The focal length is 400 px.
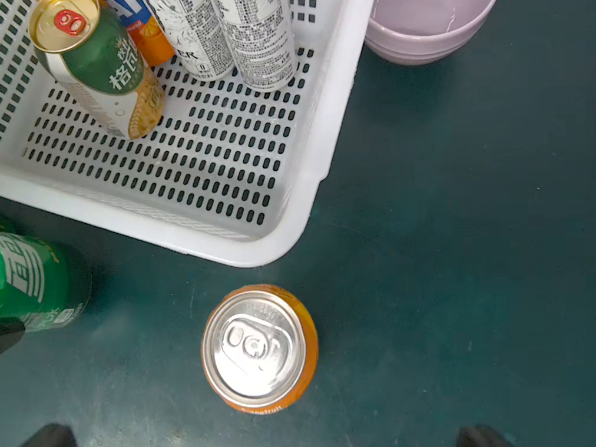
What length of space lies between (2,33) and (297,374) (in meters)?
0.392

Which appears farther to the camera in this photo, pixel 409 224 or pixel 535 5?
pixel 535 5

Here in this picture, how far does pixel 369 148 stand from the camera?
0.365m

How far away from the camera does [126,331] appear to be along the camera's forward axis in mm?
327

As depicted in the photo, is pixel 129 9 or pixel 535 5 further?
pixel 535 5

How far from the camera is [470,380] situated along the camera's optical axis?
310mm

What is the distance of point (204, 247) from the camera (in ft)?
0.763

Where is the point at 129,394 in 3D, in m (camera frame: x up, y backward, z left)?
(-0.131, -0.313, 0.139)

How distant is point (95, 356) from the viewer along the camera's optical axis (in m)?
0.322

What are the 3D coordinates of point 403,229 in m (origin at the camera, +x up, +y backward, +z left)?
(-0.005, -0.343, -0.087)

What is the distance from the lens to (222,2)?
27.1 centimetres

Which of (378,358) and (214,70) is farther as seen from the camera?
(214,70)

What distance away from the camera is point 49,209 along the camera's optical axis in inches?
9.64

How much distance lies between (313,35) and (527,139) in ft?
0.686

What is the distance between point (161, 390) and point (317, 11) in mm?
338

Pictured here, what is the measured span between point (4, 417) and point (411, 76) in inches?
17.97

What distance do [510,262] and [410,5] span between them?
0.234m

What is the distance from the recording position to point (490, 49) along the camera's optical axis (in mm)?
388

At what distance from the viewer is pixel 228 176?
36.0 centimetres

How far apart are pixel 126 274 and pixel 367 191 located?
22.4cm

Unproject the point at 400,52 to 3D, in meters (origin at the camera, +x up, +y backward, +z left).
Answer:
(0.130, -0.336, -0.082)
